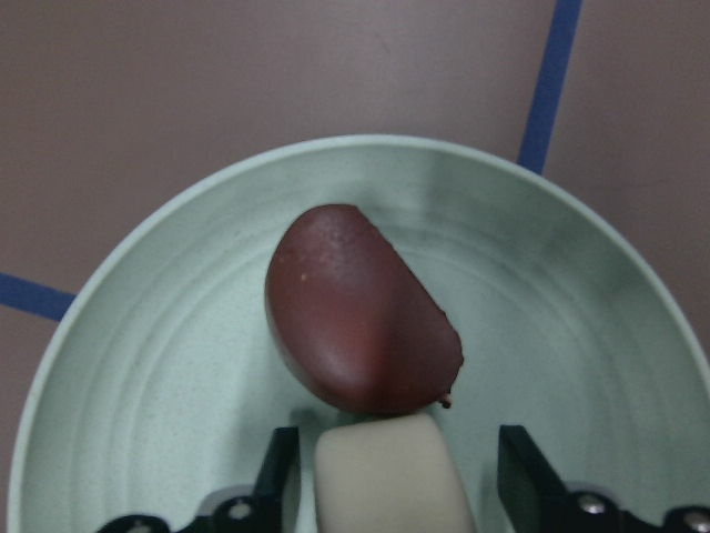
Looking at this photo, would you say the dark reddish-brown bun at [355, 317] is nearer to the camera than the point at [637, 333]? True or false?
true

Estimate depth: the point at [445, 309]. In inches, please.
6.8in

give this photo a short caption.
robot gripper above two food-like items

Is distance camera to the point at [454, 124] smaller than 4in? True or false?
false

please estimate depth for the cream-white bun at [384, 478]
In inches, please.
4.6in

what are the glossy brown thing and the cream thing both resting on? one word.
plate

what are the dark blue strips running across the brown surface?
probably tape or painted lines

